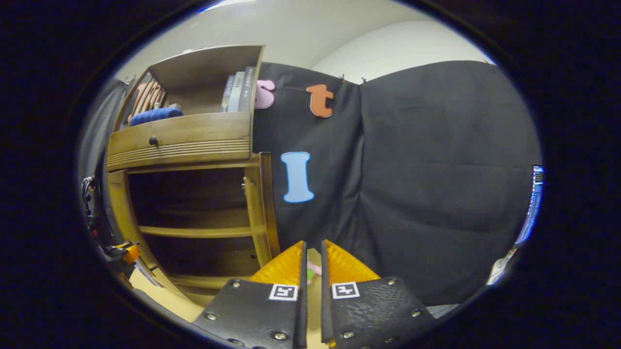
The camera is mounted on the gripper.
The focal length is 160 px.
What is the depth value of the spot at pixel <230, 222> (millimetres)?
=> 458 mm.
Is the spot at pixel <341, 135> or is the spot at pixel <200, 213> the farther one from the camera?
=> The spot at pixel <341, 135>.
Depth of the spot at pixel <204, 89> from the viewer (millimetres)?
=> 559 mm.
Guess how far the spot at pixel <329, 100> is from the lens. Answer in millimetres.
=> 908 mm.
